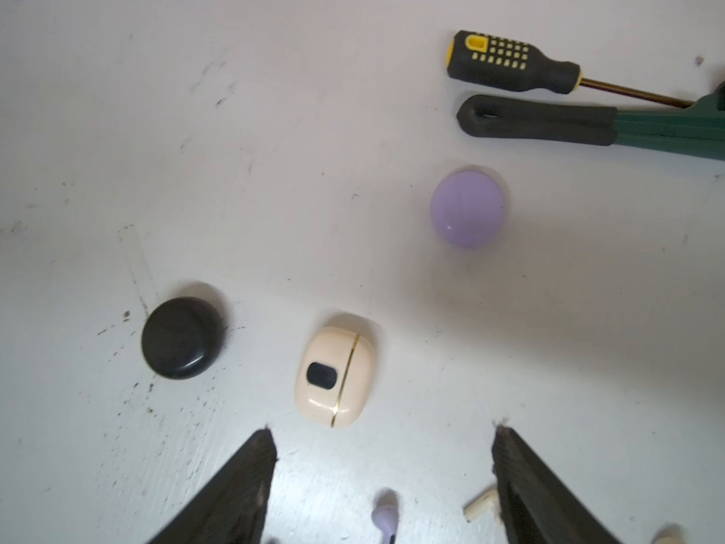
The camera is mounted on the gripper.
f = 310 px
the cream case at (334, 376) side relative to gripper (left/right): left
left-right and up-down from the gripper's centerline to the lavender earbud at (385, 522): right by 0.3 cm, down by 12.1 cm
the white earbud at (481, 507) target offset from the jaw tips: right by 6.2 cm, down by 12.1 cm, forward by 4.7 cm
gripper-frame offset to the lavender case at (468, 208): right by 5.8 cm, up by 2.9 cm, forward by 13.5 cm
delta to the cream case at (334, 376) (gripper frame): left by 2.7 cm, down by 5.0 cm, forward by 7.8 cm
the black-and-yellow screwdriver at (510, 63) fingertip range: 23.1 cm
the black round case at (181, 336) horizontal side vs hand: left
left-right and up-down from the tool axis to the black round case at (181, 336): left by 12.4 cm, down by 3.5 cm
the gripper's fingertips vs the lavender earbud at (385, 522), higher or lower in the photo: higher
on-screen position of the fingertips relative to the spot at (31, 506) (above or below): above
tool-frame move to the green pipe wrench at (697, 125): right by 21.3 cm, up by 7.4 cm, forward by 16.3 cm
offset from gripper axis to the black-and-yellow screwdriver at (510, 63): right by 8.8 cm, up by 10.9 cm
